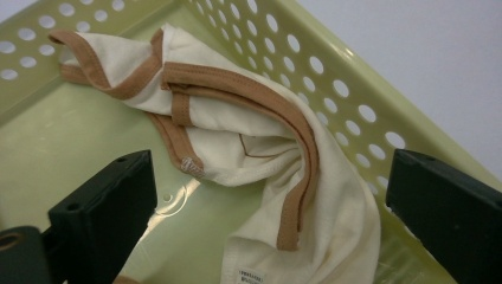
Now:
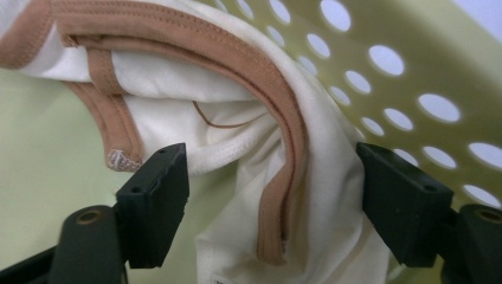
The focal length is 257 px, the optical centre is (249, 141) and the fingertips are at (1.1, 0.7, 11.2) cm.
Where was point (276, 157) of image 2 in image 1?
[296, 176]
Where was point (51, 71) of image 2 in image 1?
[143, 104]
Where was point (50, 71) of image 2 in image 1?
[142, 104]
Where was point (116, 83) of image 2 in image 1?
[188, 117]
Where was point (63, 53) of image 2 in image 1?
[153, 94]
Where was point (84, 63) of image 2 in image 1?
[168, 101]
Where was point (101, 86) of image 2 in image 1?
[176, 118]
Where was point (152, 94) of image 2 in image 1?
[212, 126]
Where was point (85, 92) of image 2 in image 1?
[160, 122]
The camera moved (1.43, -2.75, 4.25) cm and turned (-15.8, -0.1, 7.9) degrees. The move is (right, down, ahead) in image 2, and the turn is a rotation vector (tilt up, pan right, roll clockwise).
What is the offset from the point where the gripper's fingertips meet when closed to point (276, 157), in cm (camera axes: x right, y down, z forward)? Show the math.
Same point in image 1: (296, 176)
Lens distortion: small
Without the rotation = (296, 176) rotated by (15.8, 0.1, -7.9) degrees = (296, 98)
Disparity in y = 98 - 157 = -59 px
Pixels from centre = 98 - 141 = -43 px
Depth = (focal length * move down - pixels from centre * move ahead) / disparity = (257 * (-2.75) - (-43) * 4.25) / (-59) = (-706.75 - (-182.75)) / (-59) = -524 / (-59) = 8.9 cm
Right of the camera = (x - centre x) * depth / focal length = (276 - 249) * 8.9 / 257 = 0.9 cm
Down from the camera = (y - centre y) * depth / focal length = (157 - 141) * 8.9 / 257 = 0.6 cm
Offset = (right, down, depth) - fingertips = (0.9, 0.6, 8.9) - (1.1, 0.7, 11.2) = (-0.2, -0.1, -2.3) cm
Between the fingers? yes
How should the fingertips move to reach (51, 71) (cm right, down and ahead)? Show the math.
Same point in image 1: (143, 104)
Lens distortion: small
Without the rotation = (143, 104) rotated by (15.8, 0.1, -7.9) degrees = (126, 44)
Disparity in x = 126 - 51 = 75 px
Pixels from centre = 126 - 249 = -123 px
Depth = (focal length * move right - pixels from centre * move ahead) / disparity = (257 * 1.43 - (-123) * 4.25) / 75 = (367.51 - (-522.75)) / 75 = 890.26 / 75 = 11.9 cm
Right of the camera = (x - centre x) * depth / focal length = (51 - 249) * 11.9 / 257 = -9.2 cm
Down from the camera = (y - centre y) * depth / focal length = (71 - 141) * 11.9 / 257 = -3.2 cm
Offset = (right, down, depth) - fingertips = (-9.2, -3.2, 11.9) - (1.1, 0.7, 11.2) = (-10.3, -3.9, 0.7) cm
Between the fingers? no
